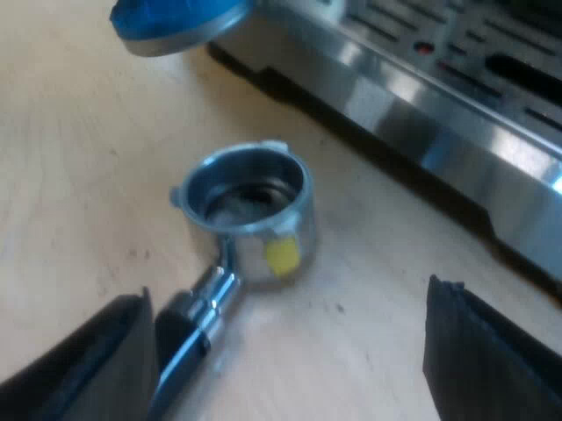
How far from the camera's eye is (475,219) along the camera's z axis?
0.875 ft

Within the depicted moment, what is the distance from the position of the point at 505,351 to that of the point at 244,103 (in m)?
0.270

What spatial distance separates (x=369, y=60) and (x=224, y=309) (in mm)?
141

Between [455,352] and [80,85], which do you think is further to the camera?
[80,85]

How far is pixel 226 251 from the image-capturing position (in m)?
0.211

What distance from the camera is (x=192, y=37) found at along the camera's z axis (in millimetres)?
169

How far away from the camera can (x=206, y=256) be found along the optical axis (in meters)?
0.236

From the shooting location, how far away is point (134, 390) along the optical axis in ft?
0.324

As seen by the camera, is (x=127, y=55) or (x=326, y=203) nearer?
(x=326, y=203)

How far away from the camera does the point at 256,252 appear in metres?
0.215

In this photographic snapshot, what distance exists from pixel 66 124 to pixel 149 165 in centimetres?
6.5

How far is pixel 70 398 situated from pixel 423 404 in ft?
0.548

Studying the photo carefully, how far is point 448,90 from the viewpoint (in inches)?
9.65

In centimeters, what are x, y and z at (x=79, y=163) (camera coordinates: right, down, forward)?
(-11.6, -3.1, 29.9)

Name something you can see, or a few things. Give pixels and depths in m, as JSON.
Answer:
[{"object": "handle", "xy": [189, 338], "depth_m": 0.187}]

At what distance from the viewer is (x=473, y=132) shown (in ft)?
0.761

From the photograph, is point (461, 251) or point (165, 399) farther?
point (461, 251)

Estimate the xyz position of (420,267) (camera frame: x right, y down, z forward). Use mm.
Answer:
(61, 22, 250)
